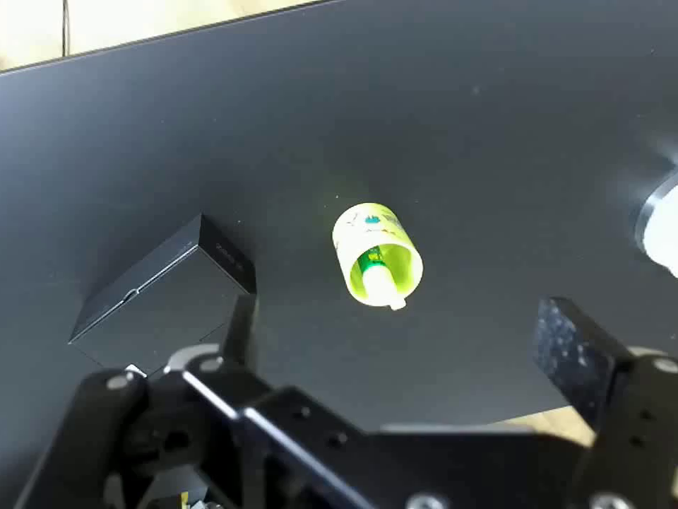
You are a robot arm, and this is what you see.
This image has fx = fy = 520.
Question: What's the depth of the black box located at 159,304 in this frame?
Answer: around 56.6 centimetres

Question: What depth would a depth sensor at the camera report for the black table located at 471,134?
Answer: around 61.5 centimetres

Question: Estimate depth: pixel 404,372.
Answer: around 80.7 centimetres

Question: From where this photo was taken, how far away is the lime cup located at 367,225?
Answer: around 59.3 centimetres

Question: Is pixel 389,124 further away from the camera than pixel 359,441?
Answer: yep

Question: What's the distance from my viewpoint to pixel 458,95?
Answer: around 58.8 centimetres

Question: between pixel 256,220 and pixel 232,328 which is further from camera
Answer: pixel 256,220

